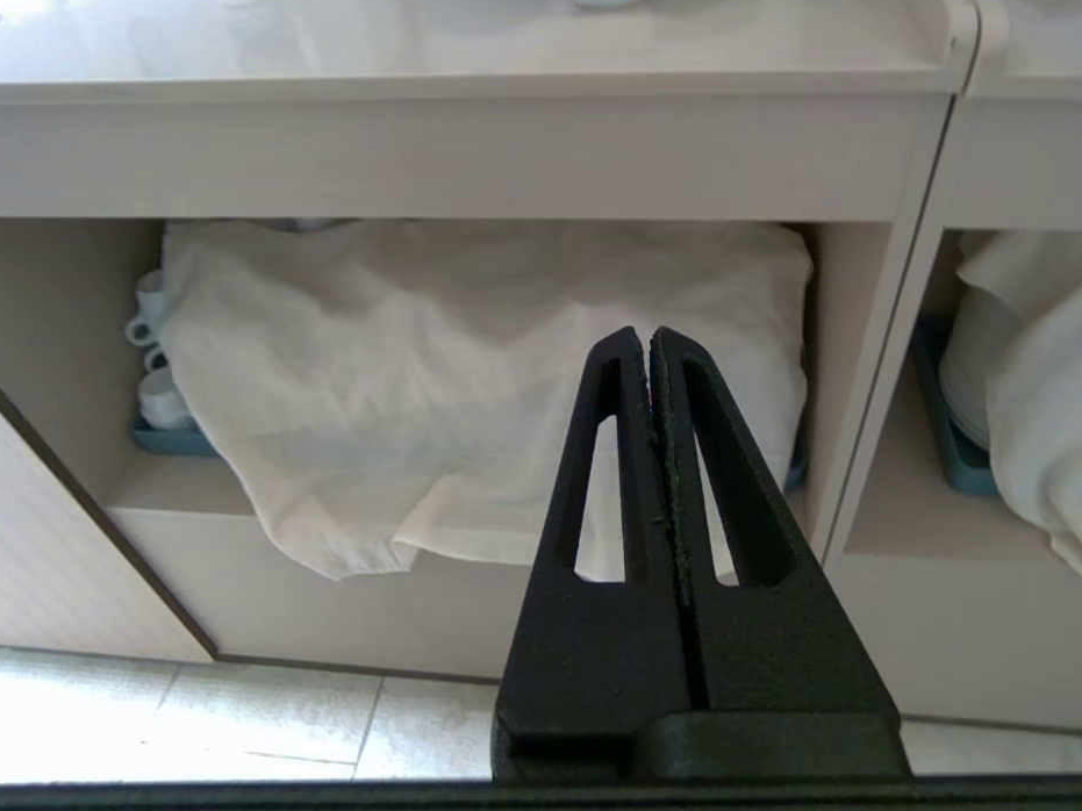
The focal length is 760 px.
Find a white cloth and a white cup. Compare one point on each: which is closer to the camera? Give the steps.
White cloth: pixel (377, 342), depth ≈ 78.2 cm
White cup: pixel (159, 400), depth ≈ 88.2 cm
Comparison: 78.2 < 88.2
Answer: white cloth
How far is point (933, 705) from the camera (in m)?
0.992
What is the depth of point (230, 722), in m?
1.088
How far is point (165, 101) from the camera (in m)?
0.487
